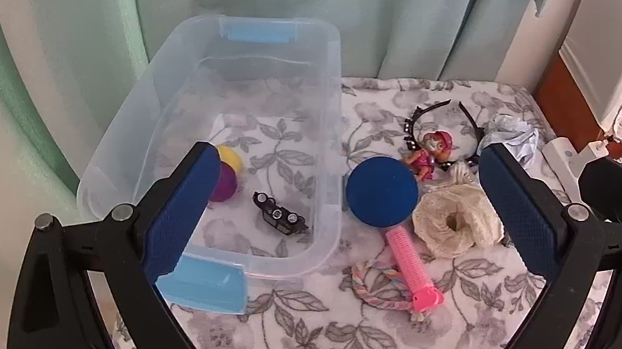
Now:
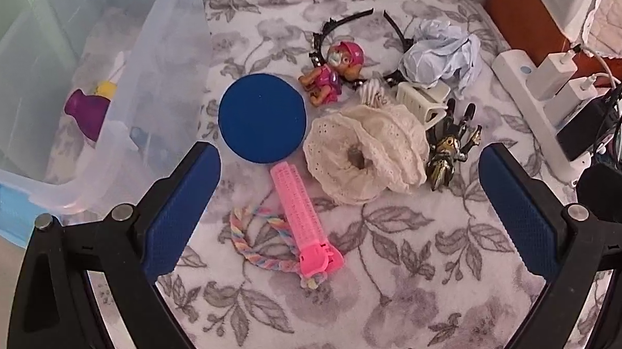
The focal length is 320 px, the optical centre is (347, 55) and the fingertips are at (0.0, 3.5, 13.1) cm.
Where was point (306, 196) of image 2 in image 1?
[415, 252]
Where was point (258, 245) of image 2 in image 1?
[374, 291]
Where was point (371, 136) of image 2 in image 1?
[472, 207]
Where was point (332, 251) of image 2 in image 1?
[436, 291]
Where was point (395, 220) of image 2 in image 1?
[476, 268]
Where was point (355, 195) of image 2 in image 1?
[451, 250]
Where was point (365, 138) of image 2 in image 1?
[469, 209]
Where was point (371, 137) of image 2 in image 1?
[473, 207]
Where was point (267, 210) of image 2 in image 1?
[381, 263]
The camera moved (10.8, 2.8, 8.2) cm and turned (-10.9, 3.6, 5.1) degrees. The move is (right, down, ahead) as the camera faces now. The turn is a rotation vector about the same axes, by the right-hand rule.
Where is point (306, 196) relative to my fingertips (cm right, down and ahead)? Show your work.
In image 1: (415, 252)
Lens distortion: too large to triangulate
Estimated depth ≈ 26.0 cm
Right of the camera ≈ -3.6 cm
Down from the camera ≈ 12.4 cm
From the fingertips = (right, down, depth) - fingertips = (-3.6, 12.4, 26.0) - (0.0, 3.5, 13.1) = (-3.6, 8.9, 12.9) cm
Between the fingers? no
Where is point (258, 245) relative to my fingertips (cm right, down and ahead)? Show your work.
In image 1: (374, 291)
Lens distortion: too large to triangulate
Estimated depth ≈ 23.6 cm
Right of the camera ≈ -7.7 cm
Down from the camera ≈ 16.6 cm
From the fingertips = (right, down, depth) - fingertips = (-7.7, 16.6, 23.6) - (0.0, 3.5, 13.1) = (-7.7, 13.1, 10.5) cm
Between the fingers? no
